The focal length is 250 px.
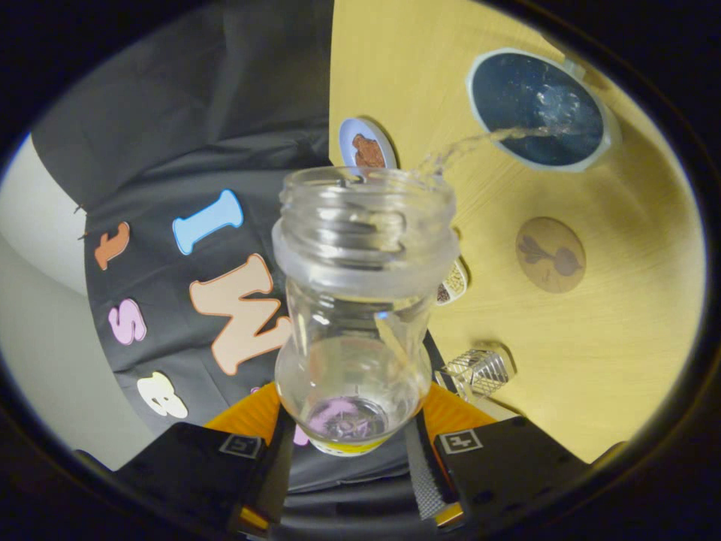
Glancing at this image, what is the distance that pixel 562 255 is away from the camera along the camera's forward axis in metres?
0.182

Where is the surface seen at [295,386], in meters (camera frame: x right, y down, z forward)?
(-0.028, 0.057, 0.092)

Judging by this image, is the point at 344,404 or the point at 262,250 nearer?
the point at 344,404

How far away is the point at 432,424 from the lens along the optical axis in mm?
82

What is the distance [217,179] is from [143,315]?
2.258 feet

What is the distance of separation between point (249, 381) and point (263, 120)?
1.134 m

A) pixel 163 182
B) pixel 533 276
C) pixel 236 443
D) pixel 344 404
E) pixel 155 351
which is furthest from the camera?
pixel 163 182

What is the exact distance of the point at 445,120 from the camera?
0.228 m

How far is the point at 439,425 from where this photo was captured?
8.0 centimetres

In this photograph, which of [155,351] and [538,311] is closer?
[538,311]

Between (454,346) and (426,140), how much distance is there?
46.2 cm

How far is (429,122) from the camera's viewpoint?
0.255 m

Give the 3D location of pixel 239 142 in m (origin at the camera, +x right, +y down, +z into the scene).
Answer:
(-0.484, -0.609, 0.789)

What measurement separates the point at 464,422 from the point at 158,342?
3.383 ft

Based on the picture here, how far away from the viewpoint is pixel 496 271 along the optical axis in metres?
0.301

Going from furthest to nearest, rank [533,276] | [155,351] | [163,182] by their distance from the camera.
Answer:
[163,182], [155,351], [533,276]

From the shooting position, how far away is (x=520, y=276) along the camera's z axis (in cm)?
25.9

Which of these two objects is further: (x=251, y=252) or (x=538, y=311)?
(x=251, y=252)

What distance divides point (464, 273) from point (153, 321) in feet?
3.377

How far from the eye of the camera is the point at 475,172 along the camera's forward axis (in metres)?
0.246

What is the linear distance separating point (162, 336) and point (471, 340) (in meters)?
0.998

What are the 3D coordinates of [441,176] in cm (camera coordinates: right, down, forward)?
(11.3, -15.1, 30.8)

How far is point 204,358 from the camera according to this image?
676 millimetres
